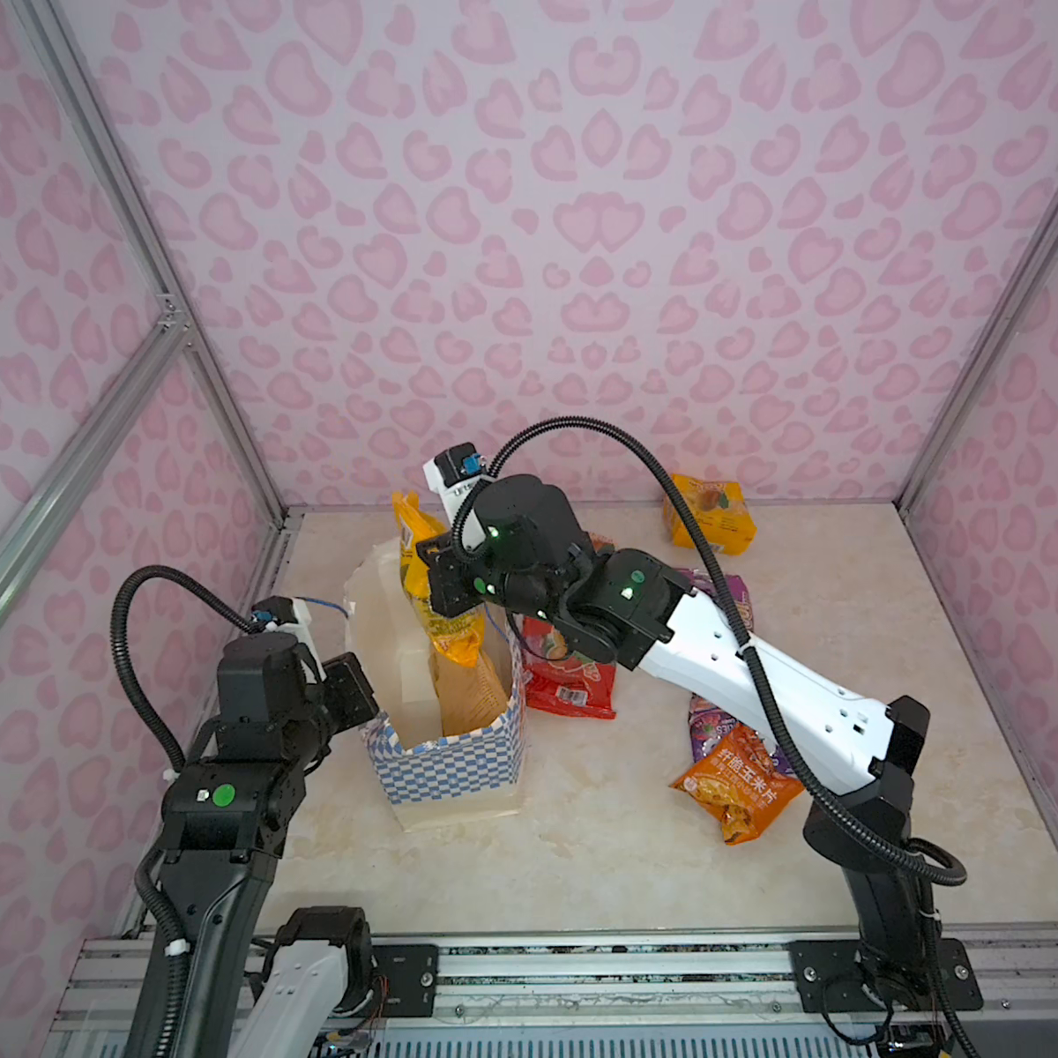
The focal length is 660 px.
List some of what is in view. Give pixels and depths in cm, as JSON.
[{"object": "orange corn chips bag", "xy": [739, 780], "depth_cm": 85.1}, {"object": "aluminium frame rail", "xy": [46, 24], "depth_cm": 68.4}, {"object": "aluminium base rail", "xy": [755, 994], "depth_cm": 74.5}]
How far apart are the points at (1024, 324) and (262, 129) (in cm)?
106.1
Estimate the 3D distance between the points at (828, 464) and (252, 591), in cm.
106.0
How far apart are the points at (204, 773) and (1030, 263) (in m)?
1.148
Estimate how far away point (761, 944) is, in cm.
78.4
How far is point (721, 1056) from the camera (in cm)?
70.7
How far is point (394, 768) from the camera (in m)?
0.718
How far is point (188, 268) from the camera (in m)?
0.911
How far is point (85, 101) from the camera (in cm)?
73.7
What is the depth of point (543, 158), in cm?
83.2
